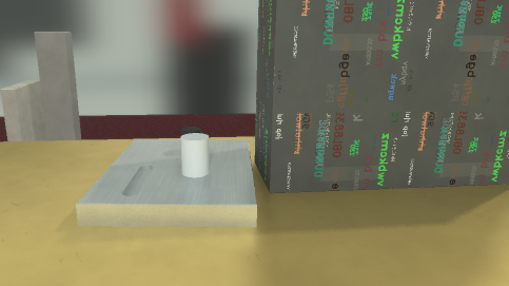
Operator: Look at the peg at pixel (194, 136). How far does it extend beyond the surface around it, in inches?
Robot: approximately 1.3 inches
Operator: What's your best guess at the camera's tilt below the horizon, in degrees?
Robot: approximately 16°
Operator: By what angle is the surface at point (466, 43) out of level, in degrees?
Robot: approximately 90°
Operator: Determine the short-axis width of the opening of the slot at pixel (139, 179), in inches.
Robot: approximately 0.5 inches
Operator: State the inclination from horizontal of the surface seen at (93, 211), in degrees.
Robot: approximately 90°
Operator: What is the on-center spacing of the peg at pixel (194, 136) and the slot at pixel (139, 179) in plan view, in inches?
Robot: approximately 1.9 inches
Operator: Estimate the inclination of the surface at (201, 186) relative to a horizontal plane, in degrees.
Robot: approximately 0°
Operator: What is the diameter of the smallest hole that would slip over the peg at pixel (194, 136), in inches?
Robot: approximately 0.9 inches
